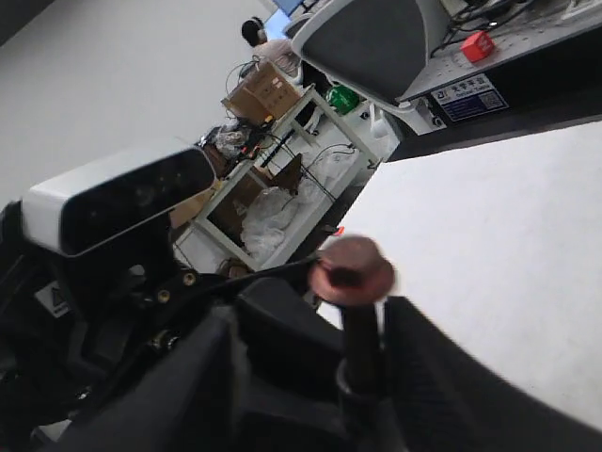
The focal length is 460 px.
What's the z-distance of the spot at pixel column 54, row 105 from the camera, in metres? Answer in a sentence.
Answer:
The range from the camera to the spot at pixel column 54, row 105 is 3.57 m.
What's the z-distance of the spot at pixel column 357, row 183 from the camera, in metres? Answer in a sentence.
Answer:
The range from the camera to the spot at pixel column 357, row 183 is 2.87 m.
What's the z-distance of the spot at pixel column 176, row 117 from the camera, in metres? Answer in a sentence.
Answer:
The range from the camera to the spot at pixel column 176, row 117 is 3.85 m.
What's the z-distance of the spot at pixel column 211, row 63 from the camera, in metres? Answer in a sentence.
Answer:
The range from the camera to the spot at pixel column 211, row 63 is 3.93 m.
What's the z-distance of the spot at pixel column 163, row 320 from the camera, in metres? Answer in a sentence.
Answer:
The range from the camera to the spot at pixel column 163, row 320 is 0.21 m.
What's the z-distance of the spot at pixel column 413, row 18 from the camera, in metres? Answer in a sentence.
Answer:
The range from the camera to the spot at pixel column 413, row 18 is 1.23 m.
Let me check the distance from the spot at pixel column 163, row 320 to the spot at pixel column 357, row 183. In metres, please. Answer in a sentence.
Answer:
Going straight from the spot at pixel column 163, row 320 to the spot at pixel column 357, row 183 covers 2.70 m.
